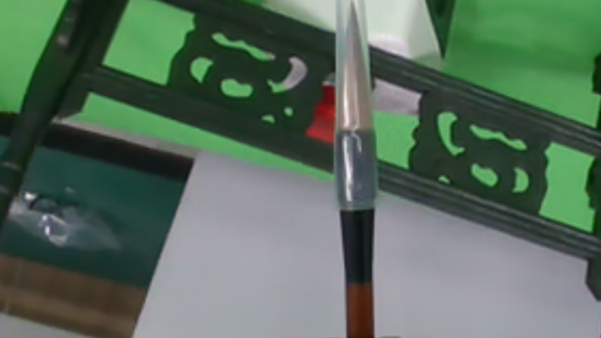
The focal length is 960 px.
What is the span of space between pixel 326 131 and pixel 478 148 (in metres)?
0.06

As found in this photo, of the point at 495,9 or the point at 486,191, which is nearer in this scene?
the point at 486,191

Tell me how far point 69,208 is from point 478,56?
3.209 ft

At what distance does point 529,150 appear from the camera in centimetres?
40.4

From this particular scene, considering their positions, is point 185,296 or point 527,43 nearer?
point 527,43

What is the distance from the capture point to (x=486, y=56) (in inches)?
20.36

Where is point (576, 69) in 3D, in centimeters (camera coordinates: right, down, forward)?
(14.7, -5.3, 50.4)

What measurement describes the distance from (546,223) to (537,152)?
0.03m

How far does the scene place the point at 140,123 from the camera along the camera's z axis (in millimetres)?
763

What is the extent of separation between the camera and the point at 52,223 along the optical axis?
1480 mm

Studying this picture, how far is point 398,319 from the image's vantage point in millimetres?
808

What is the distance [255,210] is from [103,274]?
86.6 cm

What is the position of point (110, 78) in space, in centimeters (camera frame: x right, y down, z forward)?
(-7.3, -3.5, 37.7)

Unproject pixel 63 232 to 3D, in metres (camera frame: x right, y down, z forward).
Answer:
(-0.361, 0.094, 1.525)

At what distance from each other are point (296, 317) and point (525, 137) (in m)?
0.45

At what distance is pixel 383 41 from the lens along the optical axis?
1.338 feet

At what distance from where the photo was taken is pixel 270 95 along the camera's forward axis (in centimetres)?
39.1

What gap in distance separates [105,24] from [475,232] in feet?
1.68

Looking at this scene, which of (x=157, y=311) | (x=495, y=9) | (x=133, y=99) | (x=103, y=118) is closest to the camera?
(x=133, y=99)

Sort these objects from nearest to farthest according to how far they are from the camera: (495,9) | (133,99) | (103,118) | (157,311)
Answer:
1. (133,99)
2. (495,9)
3. (103,118)
4. (157,311)

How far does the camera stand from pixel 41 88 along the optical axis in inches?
14.36

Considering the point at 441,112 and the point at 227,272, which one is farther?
the point at 227,272

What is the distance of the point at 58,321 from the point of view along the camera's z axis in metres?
1.92
